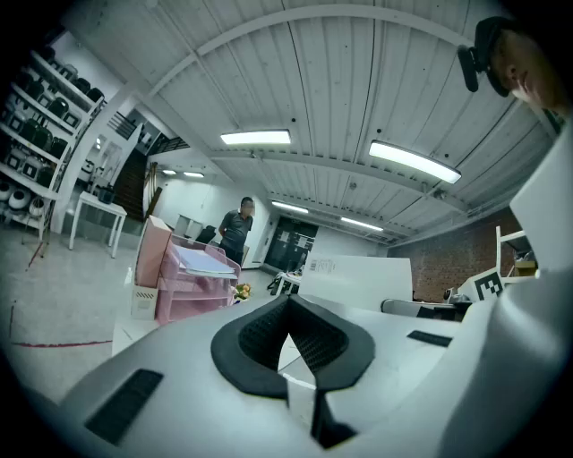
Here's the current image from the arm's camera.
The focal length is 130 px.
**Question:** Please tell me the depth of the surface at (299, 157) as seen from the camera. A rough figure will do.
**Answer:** 8 feet.

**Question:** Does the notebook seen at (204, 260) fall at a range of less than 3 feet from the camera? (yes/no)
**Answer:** Yes.

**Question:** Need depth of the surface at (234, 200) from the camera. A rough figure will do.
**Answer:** 13 feet.

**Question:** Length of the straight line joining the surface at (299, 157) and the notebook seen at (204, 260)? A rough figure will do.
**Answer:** 8 feet.

